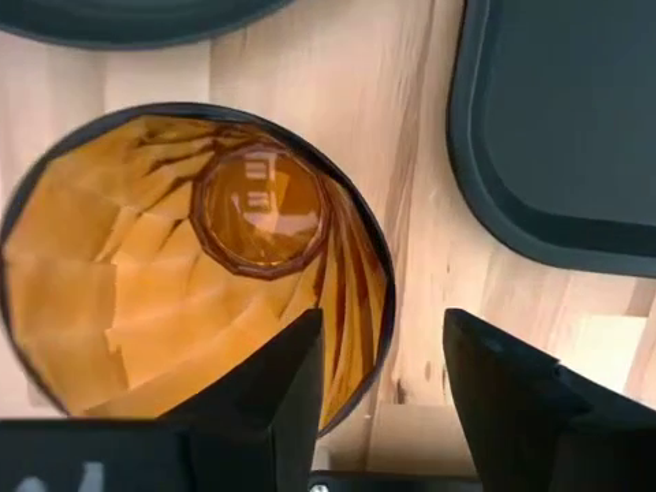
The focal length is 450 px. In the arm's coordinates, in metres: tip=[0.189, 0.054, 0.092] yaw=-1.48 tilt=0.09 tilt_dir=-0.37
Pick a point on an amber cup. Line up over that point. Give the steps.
Amber cup: pixel (187, 260)
Spot straight below the gripper: (362, 225)
Error right in the image: about -0.085 m
Error up in the image: about -0.017 m
Image right, in the arm's axes = (cos(yaw), sin(yaw)) = (cos(-1.48), sin(-1.48)) = (0.091, -0.996)
Image up, in the arm's axes = (-sin(yaw), cos(yaw)) = (0.996, 0.091)
Move = error right * image right + error up * image up = -0.085 * (0.091, -0.996) + (-0.017) * (0.996, 0.091) = (-0.025, 0.083) m
New position = tip + move = (0.189, 0.054) + (-0.025, 0.083) = (0.164, 0.137) m
Distance to move = sqrt((-0.025)^2 + 0.083^2) = 0.087 m
Already lined up (within 0.02 m)? 0.087 >= 0.02, so no
